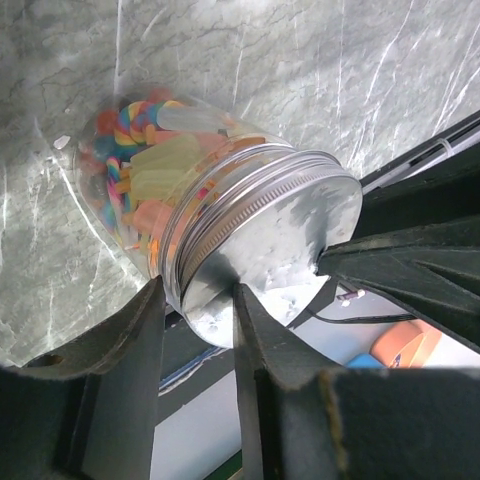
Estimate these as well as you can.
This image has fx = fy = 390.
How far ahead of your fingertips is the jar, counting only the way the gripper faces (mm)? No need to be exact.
approximately 13 millimeters
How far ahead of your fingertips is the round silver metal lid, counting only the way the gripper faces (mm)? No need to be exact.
approximately 7 millimeters
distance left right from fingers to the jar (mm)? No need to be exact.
right: 4 millimeters
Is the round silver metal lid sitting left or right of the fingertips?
right
